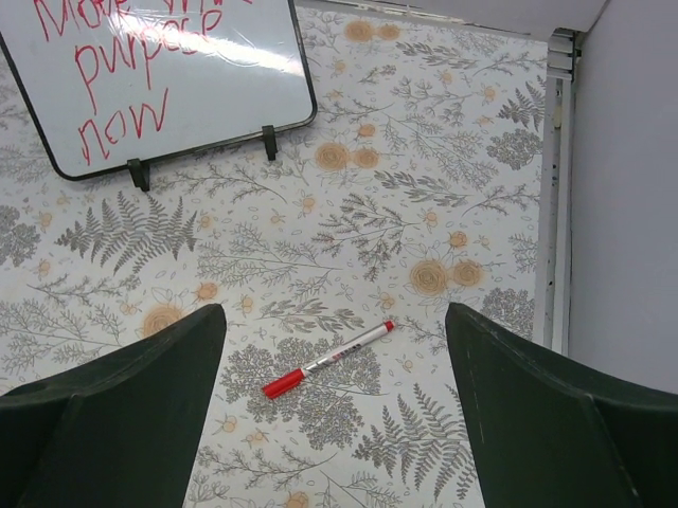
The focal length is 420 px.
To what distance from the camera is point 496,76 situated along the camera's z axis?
532 mm

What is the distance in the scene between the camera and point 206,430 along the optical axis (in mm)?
389

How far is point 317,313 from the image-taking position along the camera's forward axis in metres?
0.427

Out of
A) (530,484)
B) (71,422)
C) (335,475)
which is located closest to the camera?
(71,422)

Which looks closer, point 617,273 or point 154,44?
point 617,273

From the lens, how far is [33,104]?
1.421 ft

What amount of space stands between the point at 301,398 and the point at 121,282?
228 mm

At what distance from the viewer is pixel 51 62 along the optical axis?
425 mm

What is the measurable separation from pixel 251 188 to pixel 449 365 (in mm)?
288

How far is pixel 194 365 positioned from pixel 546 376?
91 mm

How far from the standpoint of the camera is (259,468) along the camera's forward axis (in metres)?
0.378

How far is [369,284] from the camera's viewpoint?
43.8cm

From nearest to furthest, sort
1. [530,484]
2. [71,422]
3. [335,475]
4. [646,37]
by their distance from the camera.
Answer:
[71,422]
[530,484]
[335,475]
[646,37]

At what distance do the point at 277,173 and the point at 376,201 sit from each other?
121mm

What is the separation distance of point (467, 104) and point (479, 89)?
0.097 ft

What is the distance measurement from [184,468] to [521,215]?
0.441m

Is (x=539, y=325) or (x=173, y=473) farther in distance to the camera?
(x=539, y=325)

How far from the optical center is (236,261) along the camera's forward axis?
0.447m

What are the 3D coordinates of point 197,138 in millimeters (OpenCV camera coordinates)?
(-159, -135, 464)

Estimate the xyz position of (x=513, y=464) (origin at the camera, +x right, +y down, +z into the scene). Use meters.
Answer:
(0.041, 0.048, 0.097)

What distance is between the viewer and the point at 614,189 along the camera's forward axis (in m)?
0.417

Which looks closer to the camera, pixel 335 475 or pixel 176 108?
pixel 335 475

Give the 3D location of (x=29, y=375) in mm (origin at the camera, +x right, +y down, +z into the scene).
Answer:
(-307, 115, 407)
